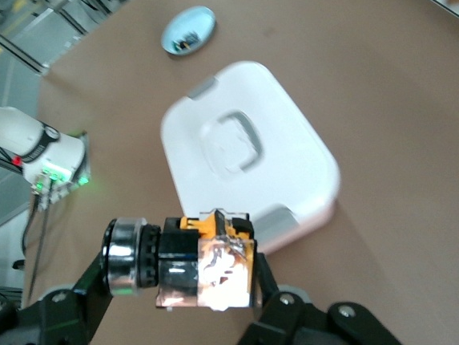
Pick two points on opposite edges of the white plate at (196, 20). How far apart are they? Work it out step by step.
Physical span: about 18.6 cm
Opposite edges: (168, 51), (210, 10)
Span in pixels = sqrt((210 - 168)^2 + (51 - 10)^2) = 59 px
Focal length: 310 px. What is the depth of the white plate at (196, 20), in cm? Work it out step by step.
Depth = focal length * physical span / span in pixels = 310 * 18.6 / 59 = 97.7 cm
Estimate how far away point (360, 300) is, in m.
0.47
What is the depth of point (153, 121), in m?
0.88
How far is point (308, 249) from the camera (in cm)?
53.3
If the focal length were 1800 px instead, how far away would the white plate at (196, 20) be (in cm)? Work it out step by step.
Depth = focal length * physical span / span in pixels = 1800 * 18.6 / 59 = 567.5 cm
